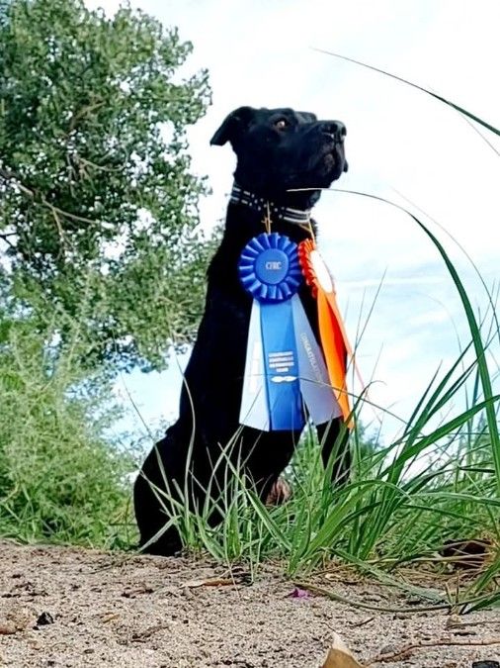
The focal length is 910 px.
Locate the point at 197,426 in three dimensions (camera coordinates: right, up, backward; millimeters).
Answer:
(-157, -272, -2703)

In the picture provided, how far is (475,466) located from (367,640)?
65cm

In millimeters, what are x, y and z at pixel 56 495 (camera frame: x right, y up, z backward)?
(-847, -706, -3998)

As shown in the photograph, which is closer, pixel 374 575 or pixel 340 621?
pixel 340 621

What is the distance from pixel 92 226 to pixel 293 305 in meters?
3.39

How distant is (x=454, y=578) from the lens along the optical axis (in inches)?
67.1

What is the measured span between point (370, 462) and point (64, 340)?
3.26 m

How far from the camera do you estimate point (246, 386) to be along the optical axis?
2.60 meters

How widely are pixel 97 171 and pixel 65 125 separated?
0.34 m

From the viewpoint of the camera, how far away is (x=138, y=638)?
1.28 metres

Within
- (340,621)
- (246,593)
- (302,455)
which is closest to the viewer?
(340,621)

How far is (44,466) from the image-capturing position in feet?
12.3

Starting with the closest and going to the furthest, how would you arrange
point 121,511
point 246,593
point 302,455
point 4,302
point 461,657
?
point 461,657 → point 246,593 → point 302,455 → point 121,511 → point 4,302

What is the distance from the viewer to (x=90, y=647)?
125 cm

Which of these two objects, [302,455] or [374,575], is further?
[302,455]

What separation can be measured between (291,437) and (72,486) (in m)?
1.65

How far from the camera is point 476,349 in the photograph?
130cm

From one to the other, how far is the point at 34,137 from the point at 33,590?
4.26 metres

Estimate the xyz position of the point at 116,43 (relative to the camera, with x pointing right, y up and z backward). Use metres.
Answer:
(-0.80, 1.73, -5.44)

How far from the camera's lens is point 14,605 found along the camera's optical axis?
1.57 metres

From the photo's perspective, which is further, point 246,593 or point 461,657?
point 246,593

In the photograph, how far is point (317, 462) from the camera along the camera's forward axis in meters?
2.32

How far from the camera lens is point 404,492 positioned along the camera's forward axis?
4.67ft
